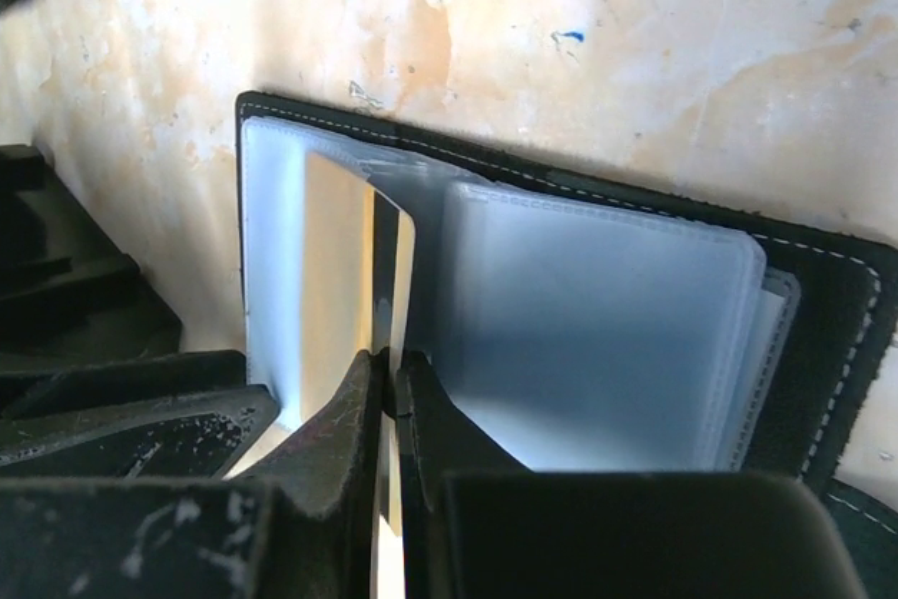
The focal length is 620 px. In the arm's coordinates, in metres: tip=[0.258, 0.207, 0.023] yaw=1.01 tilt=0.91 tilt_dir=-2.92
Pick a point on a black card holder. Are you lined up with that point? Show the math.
Black card holder: pixel (854, 275)
Going straight down, the gripper lands at: (431, 347)
Offset right in the image ≈ 0.085 m
Offset up in the image ≈ 0.036 m
Image right, in the arm's axes = (cos(yaw), sin(yaw)) = (cos(1.01), sin(1.01)) = (0.532, 0.847)
Image up, in the arm's axes = (-sin(yaw), cos(yaw)) = (-0.847, 0.532)
Move = offset right × image right + offset up × image up = 0.085 × (0.532, 0.847) + 0.036 × (-0.847, 0.532) = (0.015, 0.091) m
Target = tip + move = (0.258, 0.207) + (0.015, 0.091) = (0.273, 0.298) m
Distance to move = √(0.015² + 0.091²) = 0.092 m
Lined up (within 0.02 m)? 0.092 ≥ 0.02, so no
